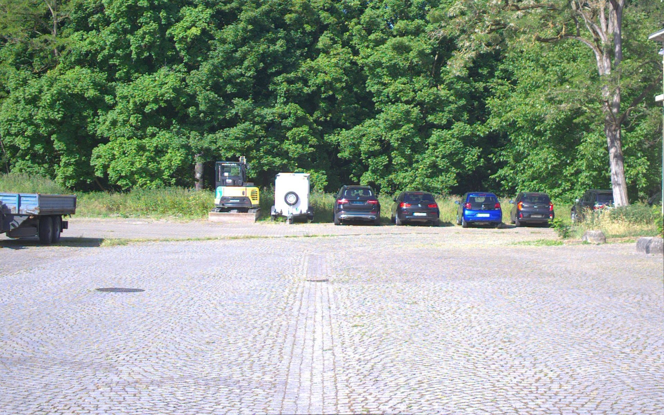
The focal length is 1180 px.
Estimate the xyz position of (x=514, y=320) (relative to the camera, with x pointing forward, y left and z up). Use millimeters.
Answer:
(13924, -2169, -1371)

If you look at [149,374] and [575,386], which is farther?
[149,374]

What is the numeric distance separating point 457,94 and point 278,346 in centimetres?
4994

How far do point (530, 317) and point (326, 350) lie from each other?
3463 mm

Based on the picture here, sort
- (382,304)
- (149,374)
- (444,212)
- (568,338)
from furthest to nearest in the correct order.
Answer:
(444,212), (382,304), (568,338), (149,374)

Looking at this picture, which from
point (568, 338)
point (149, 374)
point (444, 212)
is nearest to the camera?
point (149, 374)

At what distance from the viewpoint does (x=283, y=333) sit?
42.6 feet

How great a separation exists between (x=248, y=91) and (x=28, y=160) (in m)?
13.9

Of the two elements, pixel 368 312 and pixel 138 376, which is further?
pixel 368 312

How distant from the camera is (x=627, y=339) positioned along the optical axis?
1202 cm

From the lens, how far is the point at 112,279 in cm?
2021

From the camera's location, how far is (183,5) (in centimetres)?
6149

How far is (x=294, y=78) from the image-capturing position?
201 feet

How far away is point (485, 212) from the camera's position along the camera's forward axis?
48180 millimetres

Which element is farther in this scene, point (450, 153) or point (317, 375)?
point (450, 153)

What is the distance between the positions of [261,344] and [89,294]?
6.01m

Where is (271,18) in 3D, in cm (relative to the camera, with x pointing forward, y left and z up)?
(5999, 293, 931)

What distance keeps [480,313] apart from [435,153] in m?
46.7

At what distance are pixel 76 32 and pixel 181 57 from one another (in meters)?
5.87

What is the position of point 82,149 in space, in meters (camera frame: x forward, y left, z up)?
(61.02, 12.73, 2.73)

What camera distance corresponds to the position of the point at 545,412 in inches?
319

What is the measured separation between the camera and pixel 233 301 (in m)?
16.3

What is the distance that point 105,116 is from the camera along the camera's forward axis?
61.9 meters
